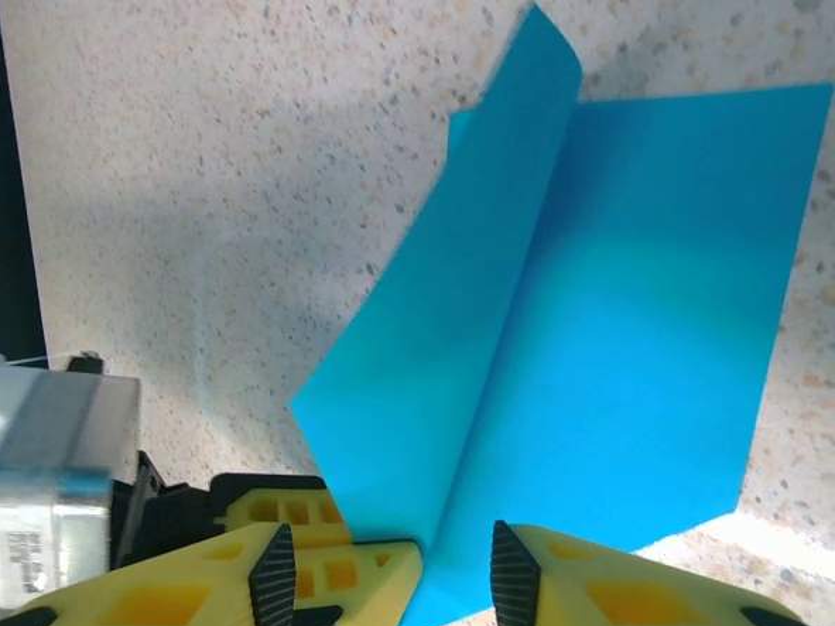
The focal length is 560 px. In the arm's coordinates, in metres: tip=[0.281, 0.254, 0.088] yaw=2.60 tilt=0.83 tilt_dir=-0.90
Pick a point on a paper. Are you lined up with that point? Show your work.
Paper: pixel (550, 363)
Spot straight below the gripper: (607, 431)
Offset right in the picture ≈ -0.017 m
Offset up in the picture ≈ 0.015 m
Picture right, in the arm's axes = (cos(yaw), sin(yaw)) = (cos(2.60), sin(2.60)) = (-0.857, 0.516)
Picture up, in the arm's axes = (-sin(yaw), cos(yaw)) = (-0.516, -0.857)
Move = offset right · picture right + offset up · picture up = -0.017 · (-0.857, 0.516) + 0.015 · (-0.516, -0.857) = (0.007, -0.022) m
Goal = tip + move = (0.281, 0.254) + (0.007, -0.022) = (0.288, 0.232) m
Length of the move = √(0.007² + (-0.022)²) = 0.023 m
Lined up (within 0.02 m)? 0.023 ≥ 0.02, so no
